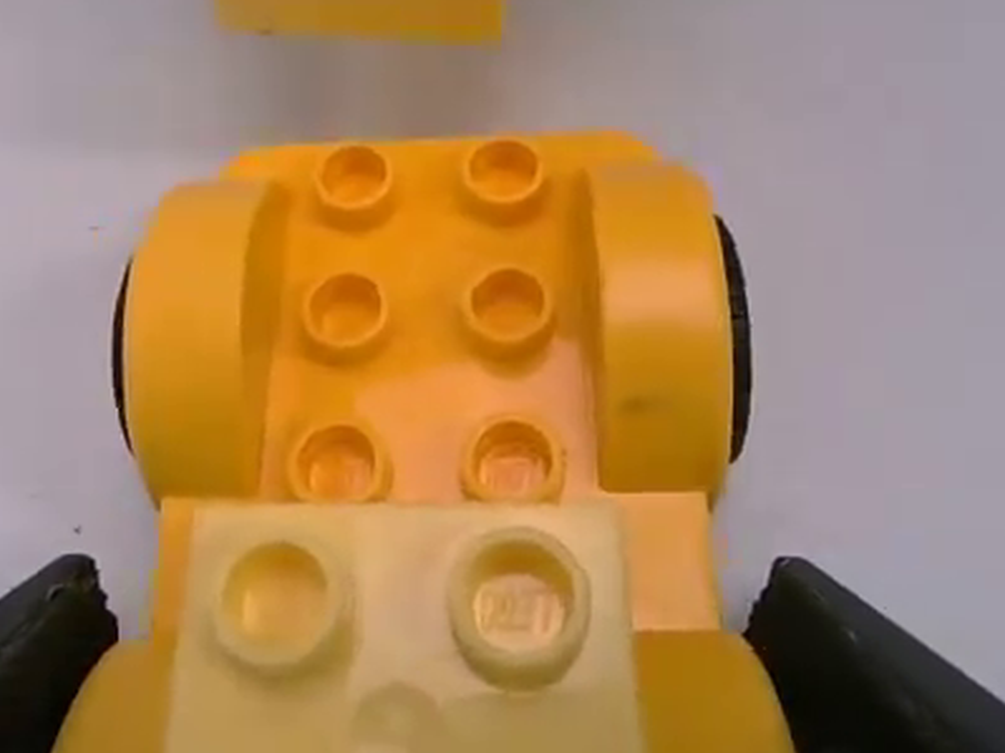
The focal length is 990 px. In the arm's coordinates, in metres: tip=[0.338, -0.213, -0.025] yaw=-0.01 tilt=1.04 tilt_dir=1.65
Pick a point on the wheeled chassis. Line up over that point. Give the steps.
Wheeled chassis: pixel (429, 248)
Going straight down, the gripper lands at: (427, 613)
Error right in the image ≈ 0.002 m
Error up in the image ≈ 0.035 m
Image right, in the arm's axes = (cos(yaw), sin(yaw)) = (cos(-0.01), sin(-0.01)) = (1.000, -0.010)
Image up, in the arm's axes = (-sin(yaw), cos(yaw)) = (0.010, 1.000)
Move = error right · image right + error up · image up = 0.002 · (1.000, -0.010) + 0.035 · (0.010, 1.000) = (0.002, 0.035) m
Target = tip + move = (0.338, -0.213) + (0.002, 0.035) = (0.340, -0.178) m
Length of the move = √(0.002² + 0.035²) = 0.035 m
Lined up before moving (within 0.02 m)? 0.035 ≥ 0.02, so no
